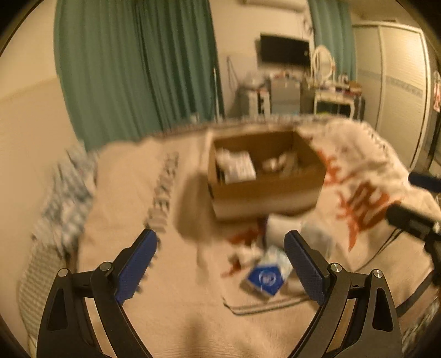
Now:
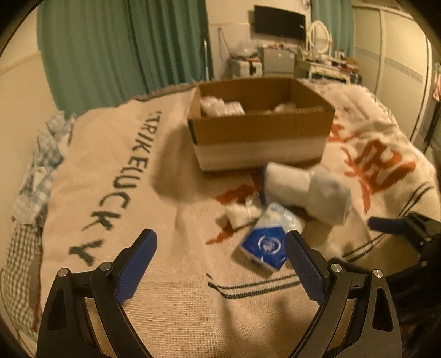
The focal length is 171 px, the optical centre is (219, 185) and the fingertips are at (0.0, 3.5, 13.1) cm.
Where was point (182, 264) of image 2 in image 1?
[204, 292]
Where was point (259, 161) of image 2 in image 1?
[263, 211]
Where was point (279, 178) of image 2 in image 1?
[277, 228]
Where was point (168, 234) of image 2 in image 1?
[191, 269]
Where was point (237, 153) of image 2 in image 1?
[245, 205]
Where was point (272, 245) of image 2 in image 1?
[269, 277]
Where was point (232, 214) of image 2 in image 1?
[240, 254]
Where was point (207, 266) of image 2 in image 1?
[222, 292]
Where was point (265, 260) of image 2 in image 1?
[263, 288]
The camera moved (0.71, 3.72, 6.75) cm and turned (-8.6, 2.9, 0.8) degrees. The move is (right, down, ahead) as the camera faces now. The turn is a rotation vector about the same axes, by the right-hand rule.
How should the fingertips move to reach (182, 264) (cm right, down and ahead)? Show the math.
Same point in image 1: (204, 292)
Lens distortion: too large to triangulate
Estimated depth: about 14.9 cm
Right of the camera: about -3.5 cm
Down from the camera: about 7.7 cm
From the fingertips = (right, down, depth) - fingertips = (-3.5, 7.7, 14.9) - (0.0, 3.5, 13.1) = (-3.5, 4.2, 1.8) cm
Between the fingers? no
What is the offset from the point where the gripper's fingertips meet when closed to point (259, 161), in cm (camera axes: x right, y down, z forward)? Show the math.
Same point in image 1: (263, 211)
Lens distortion: too large to triangulate
Estimated depth: about 24.6 cm
Right of the camera: about 6.0 cm
Down from the camera: about -3.6 cm
From the fingertips = (right, down, depth) - fingertips = (6.0, -3.6, 24.6) - (0.0, 3.5, 13.1) = (6.0, -7.1, 11.5) cm
Between the fingers? no
